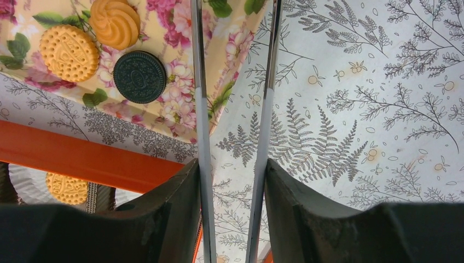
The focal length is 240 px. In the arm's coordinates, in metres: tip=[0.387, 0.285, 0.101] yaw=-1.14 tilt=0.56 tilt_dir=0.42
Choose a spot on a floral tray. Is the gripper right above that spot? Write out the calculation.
Floral tray: at (232, 17)
Spot straight below the gripper: (233, 122)
Offset right in the image ≈ 0.000 m
Offset up in the image ≈ 0.097 m
Image right, in the arm's axes = (cos(yaw), sin(yaw)) = (cos(-1.14), sin(-1.14)) = (0.418, -0.909)
Image up, in the arm's axes = (-sin(yaw), cos(yaw)) = (0.909, 0.418)
Move = offset right × image right + offset up × image up = 0.000 × (0.418, -0.909) + 0.097 × (0.909, 0.418) = (0.088, 0.041) m
Goal = tip + move = (0.387, 0.285) + (0.088, 0.041) = (0.475, 0.326) m
Distance to move = √(0.088² + 0.041²) = 0.097 m
Lined up (within 0.02 m)? 0.097 ≥ 0.02, so no
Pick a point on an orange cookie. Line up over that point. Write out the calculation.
Orange cookie: at (68, 49)
Spot straight below the gripper: (233, 122)
Offset right in the image ≈ -0.142 m
Offset up in the image ≈ 0.073 m
Image right, in the arm's axes = (cos(yaw), sin(yaw)) = (cos(-1.14), sin(-1.14)) = (0.418, -0.909)
Image up, in the arm's axes = (-sin(yaw), cos(yaw)) = (0.909, 0.418)
Move = offset right × image right + offset up × image up = -0.142 × (0.418, -0.909) + 0.073 × (0.909, 0.418) = (0.007, 0.160) m
Goal = tip + move = (0.387, 0.285) + (0.007, 0.160) = (0.394, 0.445) m
Distance to move = √(0.007² + 0.160²) = 0.160 m
Already lined up (within 0.02 m)? 0.160 ≥ 0.02, so no
